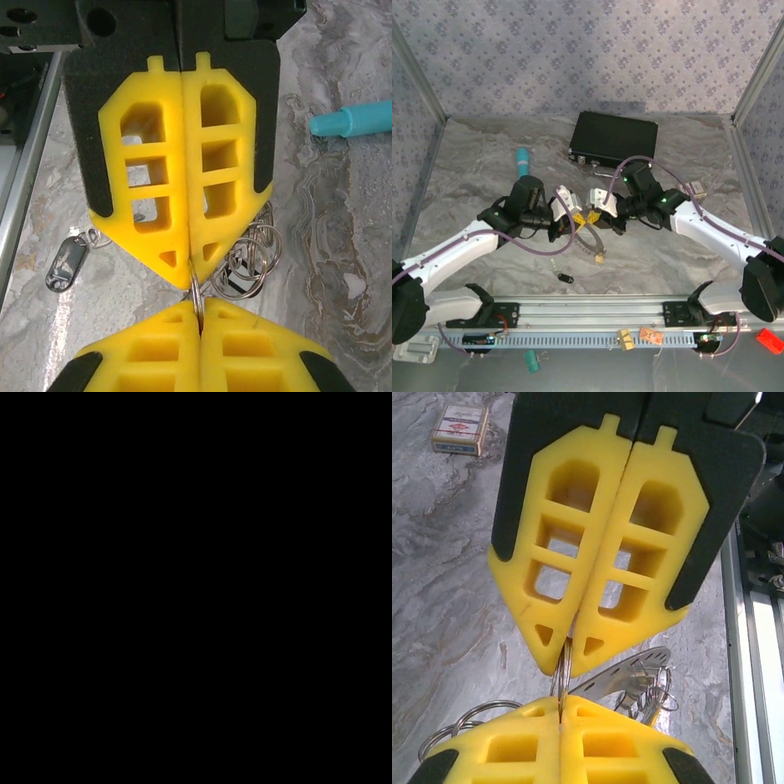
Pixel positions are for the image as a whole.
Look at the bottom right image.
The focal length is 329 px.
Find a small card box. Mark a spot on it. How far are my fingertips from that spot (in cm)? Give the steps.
Where the fingertips would meet: at (558, 715), depth ≈ 9.3 cm
Small card box: at (460, 430), depth ≈ 41.3 cm
Ahead = object depth - fingertip depth = 41.3 - 9.3 = 32.0 cm
Right of the fingertips ≈ -12.0 cm
Down from the fingertips ≈ -24.2 cm
Total distance = sqrt(ahead^2 + right^2 + down^2) = sqrt(32.0^2 + (-12.0)^2 + (-24.2)^2) = 41.9 cm
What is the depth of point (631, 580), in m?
0.08
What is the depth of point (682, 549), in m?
0.07
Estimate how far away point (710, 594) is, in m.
0.34
